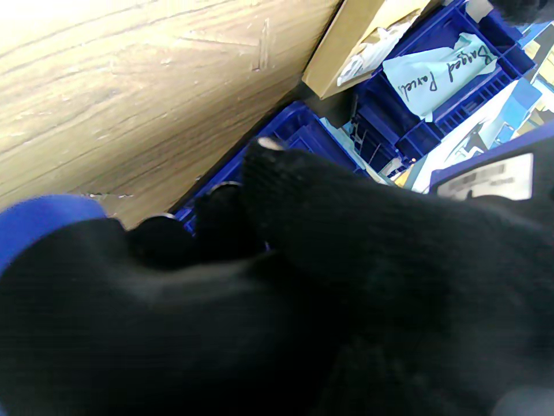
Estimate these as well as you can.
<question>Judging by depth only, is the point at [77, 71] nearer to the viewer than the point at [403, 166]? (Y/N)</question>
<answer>Y</answer>
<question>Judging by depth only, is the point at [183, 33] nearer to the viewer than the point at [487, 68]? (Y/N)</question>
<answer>Y</answer>
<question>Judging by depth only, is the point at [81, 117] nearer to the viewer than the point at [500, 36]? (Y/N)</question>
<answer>Y</answer>
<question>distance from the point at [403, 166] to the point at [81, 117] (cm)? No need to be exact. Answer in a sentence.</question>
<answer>From the point at [403, 166] to the point at [81, 117] it is 41 cm.</answer>
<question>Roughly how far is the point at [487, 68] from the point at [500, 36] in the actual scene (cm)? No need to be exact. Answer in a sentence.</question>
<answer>The actual distance between the point at [487, 68] and the point at [500, 36] is close to 5 cm.</answer>
